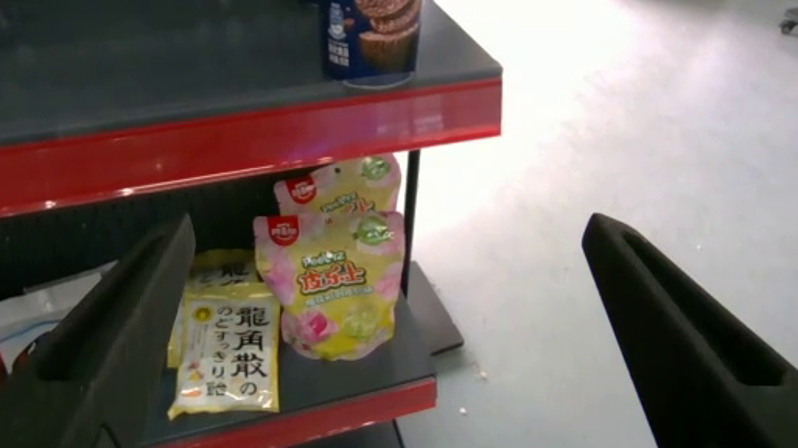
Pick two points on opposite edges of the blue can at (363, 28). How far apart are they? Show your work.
Physical size ≈ 6.2 cm
Edge pixels: (321, 28), (419, 28)
Size in pixels = 419 − 321 = 98 px
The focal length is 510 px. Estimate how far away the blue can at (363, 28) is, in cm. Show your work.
Distance = focal length × physical size / size in pixels = 510 × 6.2 / 98 = 32.3 cm
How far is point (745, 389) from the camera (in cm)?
7.5
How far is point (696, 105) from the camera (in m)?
2.007
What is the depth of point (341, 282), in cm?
60.3
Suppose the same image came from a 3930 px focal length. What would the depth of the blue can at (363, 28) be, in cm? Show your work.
Distance = focal length × physical size / size in pixels = 3930 × 6.2 / 98 = 248.6 cm
